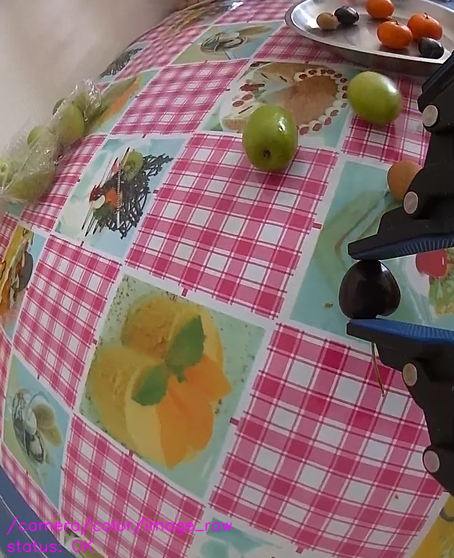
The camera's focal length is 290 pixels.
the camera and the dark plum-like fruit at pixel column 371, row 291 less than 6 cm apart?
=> no
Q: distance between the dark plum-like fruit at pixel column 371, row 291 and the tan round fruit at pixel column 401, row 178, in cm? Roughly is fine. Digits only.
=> 8
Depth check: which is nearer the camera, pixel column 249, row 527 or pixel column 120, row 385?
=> pixel column 249, row 527
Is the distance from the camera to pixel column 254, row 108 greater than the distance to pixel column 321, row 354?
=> yes
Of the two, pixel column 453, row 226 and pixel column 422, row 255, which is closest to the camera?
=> pixel column 453, row 226
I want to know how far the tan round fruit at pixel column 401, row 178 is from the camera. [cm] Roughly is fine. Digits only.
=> 14
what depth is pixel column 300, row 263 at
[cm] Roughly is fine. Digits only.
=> 16
